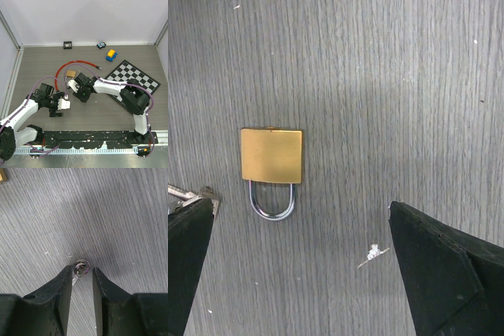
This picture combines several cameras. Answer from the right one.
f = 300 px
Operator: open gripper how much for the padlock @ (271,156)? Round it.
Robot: 4 cm or so.
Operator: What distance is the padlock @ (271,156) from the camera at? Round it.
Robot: The depth is 17 cm.
